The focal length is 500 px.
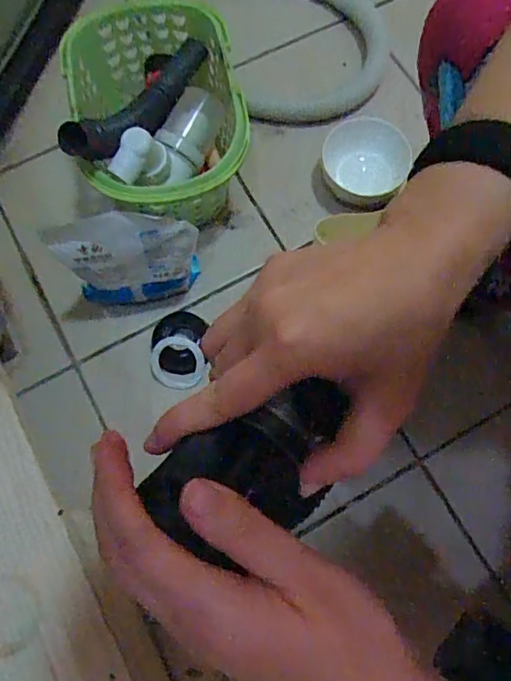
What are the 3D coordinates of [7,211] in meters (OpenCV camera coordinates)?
(-0.350, -0.182, 0.707)

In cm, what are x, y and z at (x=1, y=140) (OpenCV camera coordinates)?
(-34.2, -27.0, 67.7)

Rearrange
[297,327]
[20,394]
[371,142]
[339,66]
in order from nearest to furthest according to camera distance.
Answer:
[297,327] < [20,394] < [371,142] < [339,66]

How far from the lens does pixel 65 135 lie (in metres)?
0.488

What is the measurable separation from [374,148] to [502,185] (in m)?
0.495

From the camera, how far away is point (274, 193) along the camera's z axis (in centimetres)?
68.0

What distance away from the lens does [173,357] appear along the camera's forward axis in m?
0.597

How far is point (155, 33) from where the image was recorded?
655 millimetres

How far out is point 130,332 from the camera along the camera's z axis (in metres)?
0.645

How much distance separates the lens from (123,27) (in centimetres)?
62.8

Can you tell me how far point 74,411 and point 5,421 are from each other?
12.9cm

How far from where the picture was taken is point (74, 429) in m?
0.602

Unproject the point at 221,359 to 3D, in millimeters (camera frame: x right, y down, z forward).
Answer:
(-16, 9, 241)

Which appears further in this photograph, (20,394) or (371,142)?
(371,142)

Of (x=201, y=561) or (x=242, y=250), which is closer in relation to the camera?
(x=201, y=561)

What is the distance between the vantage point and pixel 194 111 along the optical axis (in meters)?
0.618

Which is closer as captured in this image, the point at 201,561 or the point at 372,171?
the point at 201,561

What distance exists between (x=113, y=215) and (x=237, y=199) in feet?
0.766

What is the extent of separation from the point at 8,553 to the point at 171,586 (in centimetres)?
34.1

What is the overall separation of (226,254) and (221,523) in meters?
0.510

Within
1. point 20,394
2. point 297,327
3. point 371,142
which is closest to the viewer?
point 297,327

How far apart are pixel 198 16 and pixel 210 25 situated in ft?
0.054

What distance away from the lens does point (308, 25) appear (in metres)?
0.870
